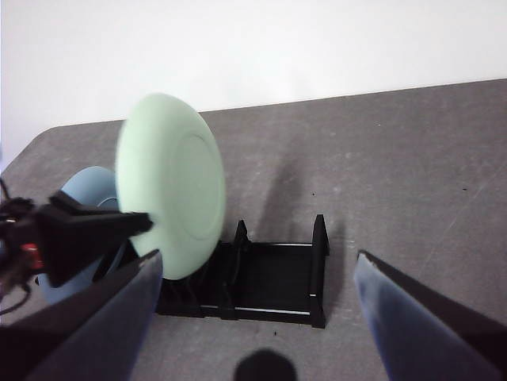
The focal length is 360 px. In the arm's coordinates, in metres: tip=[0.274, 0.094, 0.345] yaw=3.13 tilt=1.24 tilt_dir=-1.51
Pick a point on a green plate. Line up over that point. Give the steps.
Green plate: pixel (170, 186)
Going straight down, the gripper lands: below the image
Gap right in the image ≈ -0.111 m
Gap up in the image ≈ 0.186 m
Image right, in the arm's axes = (cos(yaw), sin(yaw)) = (cos(3.13), sin(3.13)) = (-1.000, 0.012)
Image up, in the arm's axes = (-sin(yaw), cos(yaw)) = (-0.012, -1.000)
Move = gap right × image right + gap up × image up = -0.111 × (-1.000, 0.012) + 0.186 × (-0.012, -1.000) = (0.109, -0.187) m
New position = tip + move = (0.274, 0.094) + (0.109, -0.187) = (0.383, -0.093) m
Length of the move = √(0.109² + (-0.187)²) = 0.216 m
Lined up already (within 0.02 m)? 0.216 ≥ 0.02, so no
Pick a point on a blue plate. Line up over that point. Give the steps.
Blue plate: pixel (88, 189)
Going straight down, the gripper lands: below the image
Gap right in the image ≈ -0.251 m
Gap up in the image ≈ 0.260 m
Image right, in the arm's axes = (cos(yaw), sin(yaw)) = (cos(3.13), sin(3.13)) = (-1.000, 0.012)
Image up, in the arm's axes = (-sin(yaw), cos(yaw)) = (-0.012, -1.000)
Move = gap right × image right + gap up × image up = -0.251 × (-1.000, 0.012) + 0.260 × (-0.012, -1.000) = (0.248, -0.263) m
New position = tip + move = (0.274, 0.094) + (0.248, -0.263) = (0.522, -0.169) m
Length of the move = √(0.248² + (-0.263)²) = 0.361 m
Lined up already (within 0.02 m)? 0.361 ≥ 0.02, so no
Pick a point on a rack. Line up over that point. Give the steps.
Rack: pixel (278, 286)
Going straight down, the gripper lands: below the image
Gap right in the image ≈ -0.036 m
Gap up in the image ≈ 0.203 m
Image right, in the arm's axes = (cos(yaw), sin(yaw)) = (cos(3.13), sin(3.13)) = (-1.000, 0.012)
Image up, in the arm's axes = (-sin(yaw), cos(yaw)) = (-0.012, -1.000)
Move = gap right × image right + gap up × image up = -0.036 × (-1.000, 0.012) + 0.203 × (-0.012, -1.000) = (0.034, -0.203) m
New position = tip + move = (0.274, 0.094) + (0.034, -0.203) = (0.308, -0.109) m
Length of the move = √(0.034² + (-0.203)²) = 0.206 m
Lined up already (within 0.02 m)? 0.206 ≥ 0.02, so no
